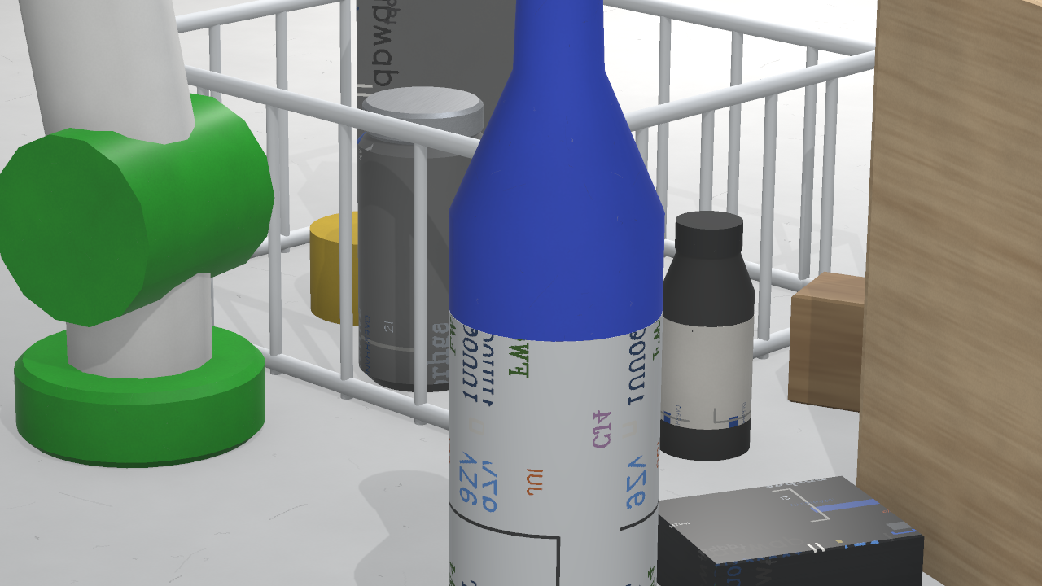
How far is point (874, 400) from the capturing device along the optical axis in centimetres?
128.9

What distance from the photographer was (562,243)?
106.4 centimetres

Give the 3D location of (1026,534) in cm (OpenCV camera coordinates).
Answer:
(19.4, 9.3, 119.9)

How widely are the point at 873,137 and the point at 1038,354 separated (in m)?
0.138

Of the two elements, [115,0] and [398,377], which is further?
[398,377]

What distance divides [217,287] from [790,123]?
0.487m

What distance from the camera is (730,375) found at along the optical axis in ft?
4.534

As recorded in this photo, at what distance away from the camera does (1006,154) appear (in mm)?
1179

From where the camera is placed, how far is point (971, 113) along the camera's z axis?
1197 millimetres

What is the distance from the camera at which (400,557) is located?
1.280 m

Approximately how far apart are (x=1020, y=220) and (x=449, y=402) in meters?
0.232

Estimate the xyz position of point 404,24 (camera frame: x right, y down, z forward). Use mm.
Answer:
(-59, -137, 1588)

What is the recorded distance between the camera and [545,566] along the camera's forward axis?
1.099 metres

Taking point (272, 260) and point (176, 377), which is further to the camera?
point (272, 260)

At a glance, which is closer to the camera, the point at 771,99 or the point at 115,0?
the point at 115,0

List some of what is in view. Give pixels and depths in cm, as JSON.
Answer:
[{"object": "bottle", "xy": [707, 341], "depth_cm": 137.5}]

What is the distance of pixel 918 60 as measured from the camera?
122.6 centimetres

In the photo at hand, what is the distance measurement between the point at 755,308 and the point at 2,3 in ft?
2.892
